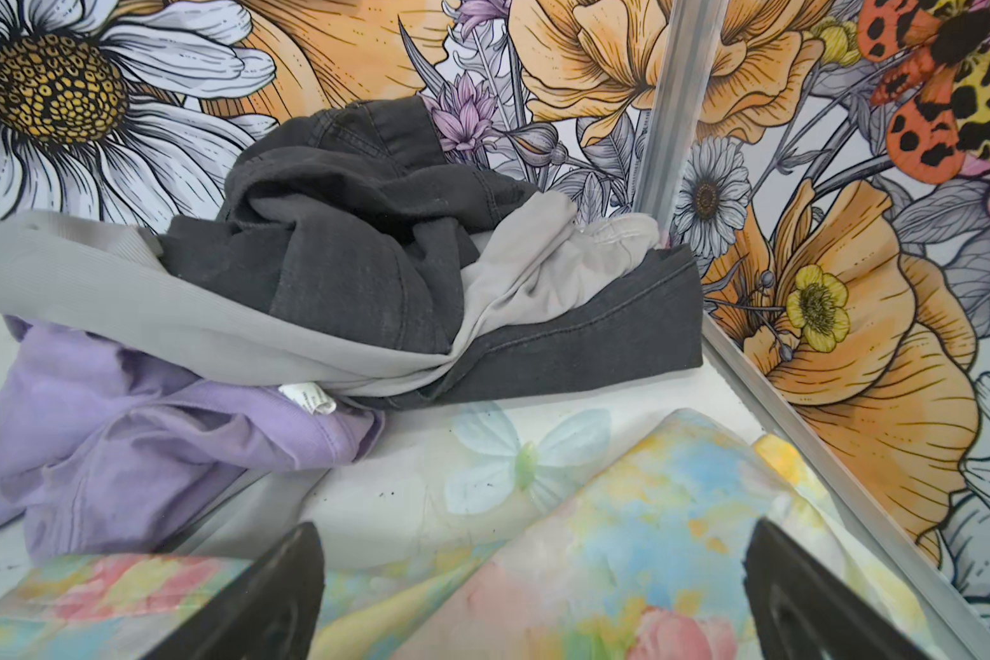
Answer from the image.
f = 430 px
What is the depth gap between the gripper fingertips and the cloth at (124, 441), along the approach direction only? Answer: Approximately 7.2 cm.
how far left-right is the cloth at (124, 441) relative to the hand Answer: Left 16.7 cm.
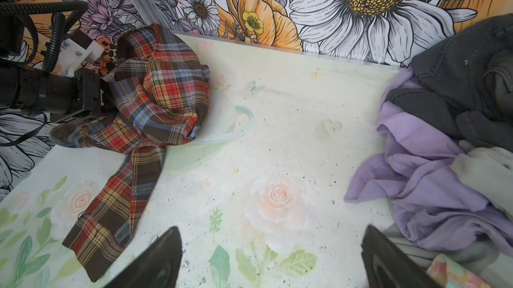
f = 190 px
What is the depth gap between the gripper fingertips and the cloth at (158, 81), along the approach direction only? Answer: Approximately 29.1 cm.
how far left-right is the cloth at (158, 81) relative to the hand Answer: Left 20.2 cm.
